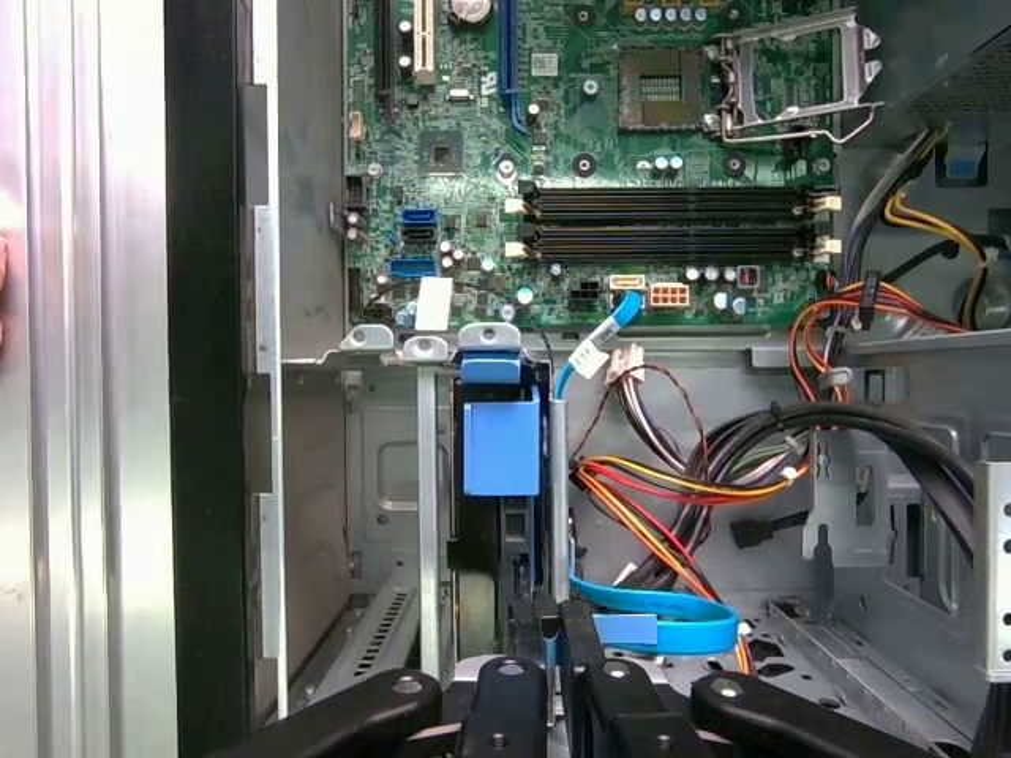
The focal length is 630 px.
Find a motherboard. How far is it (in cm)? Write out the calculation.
Location: (539, 158)
Edges: (346, 165), (833, 165)
Size in pixels = 833 - 346 = 487 px
Physical size ≈ 24.3 cm
Distance from the camera = focal length * physical size / size in pixels = 630 * 24.3 / 487 = 31.4 cm
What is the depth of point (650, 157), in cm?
31.1
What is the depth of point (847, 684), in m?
0.238
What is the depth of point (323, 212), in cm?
28.0
